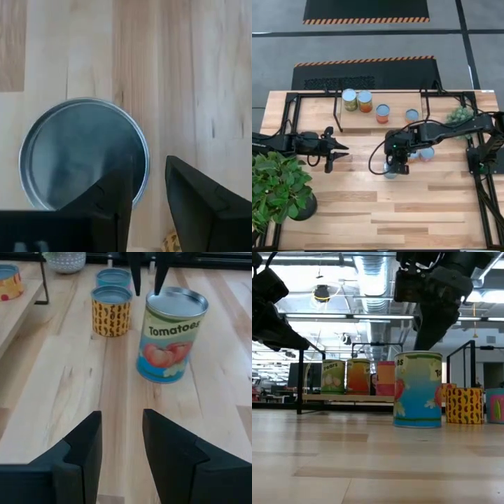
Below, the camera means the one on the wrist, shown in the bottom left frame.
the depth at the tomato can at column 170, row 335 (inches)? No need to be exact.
That's 10 inches.
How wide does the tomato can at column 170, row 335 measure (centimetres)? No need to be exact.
Maybe 6 centimetres.
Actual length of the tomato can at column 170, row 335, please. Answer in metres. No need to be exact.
Somewhere around 0.11 metres.
